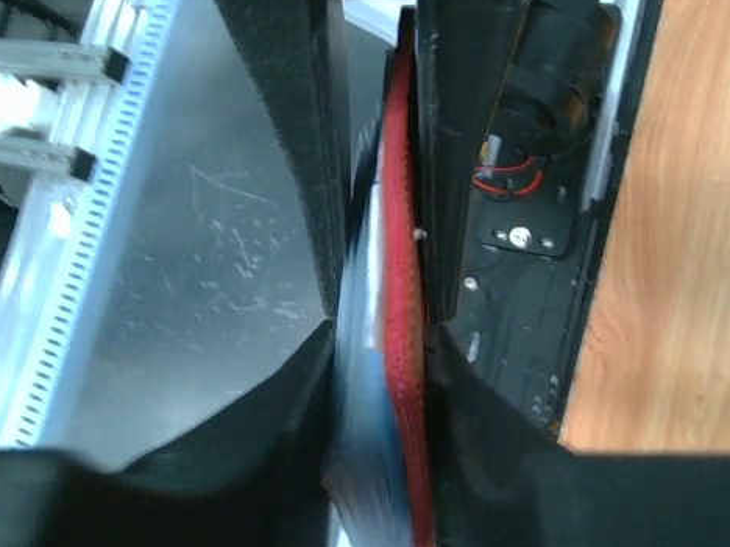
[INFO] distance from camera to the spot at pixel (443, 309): 14.4cm
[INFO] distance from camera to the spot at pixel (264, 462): 7.5cm
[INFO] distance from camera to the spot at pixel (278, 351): 56.2cm
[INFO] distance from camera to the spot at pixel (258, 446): 8.2cm
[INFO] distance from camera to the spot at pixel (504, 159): 49.2cm
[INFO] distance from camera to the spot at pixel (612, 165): 47.5cm
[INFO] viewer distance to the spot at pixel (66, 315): 67.9cm
